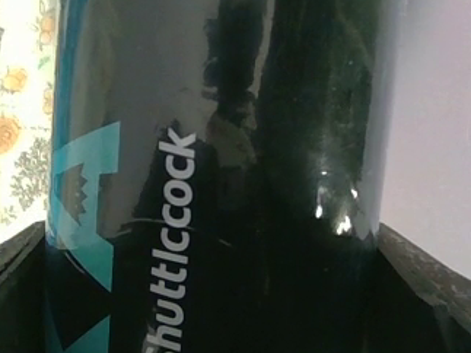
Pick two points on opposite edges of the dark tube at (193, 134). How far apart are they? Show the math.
True size: about 5.5 cm
Opposite edges: (54, 124), (383, 149)
Size in pixels = sqrt((383 - 54)^2 + (149 - 124)^2) = 330 px
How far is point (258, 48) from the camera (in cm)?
9.3
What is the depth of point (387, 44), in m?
0.10
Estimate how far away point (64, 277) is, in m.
0.10
